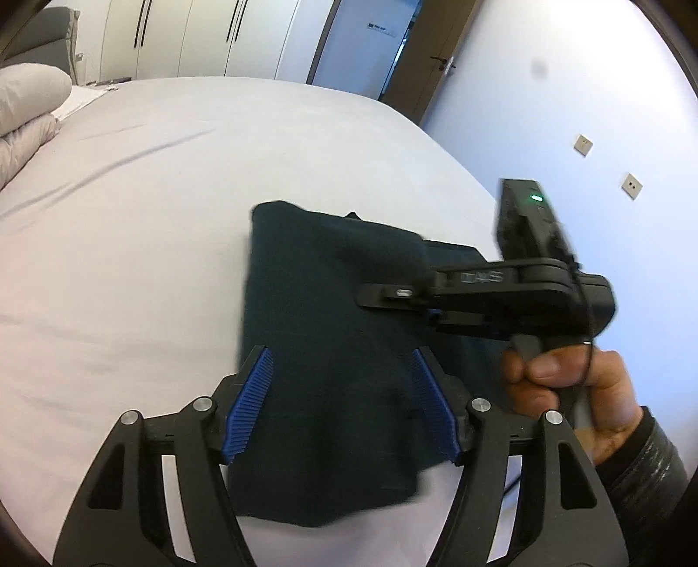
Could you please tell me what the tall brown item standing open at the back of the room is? It is a door.
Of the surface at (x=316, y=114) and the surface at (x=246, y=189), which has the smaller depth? The surface at (x=246, y=189).
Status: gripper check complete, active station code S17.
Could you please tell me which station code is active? Station code S17.
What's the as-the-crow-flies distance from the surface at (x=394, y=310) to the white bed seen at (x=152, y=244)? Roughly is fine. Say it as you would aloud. Twenty-five centimetres.
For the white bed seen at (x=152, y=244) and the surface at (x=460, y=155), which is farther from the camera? The surface at (x=460, y=155).
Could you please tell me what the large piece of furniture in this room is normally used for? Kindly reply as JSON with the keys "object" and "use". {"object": "bed", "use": "sleeping and resting"}
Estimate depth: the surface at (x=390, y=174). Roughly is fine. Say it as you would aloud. Fifty centimetres.
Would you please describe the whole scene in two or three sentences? A dark piece of fabric lies on a bed with a pale cover, with black gripper fingers with blue pads in the foreground. On the right, a person's hand holds a black gripper-like device near the fabric. White cabinets, a brown door and a pale wall can be seen in the background.
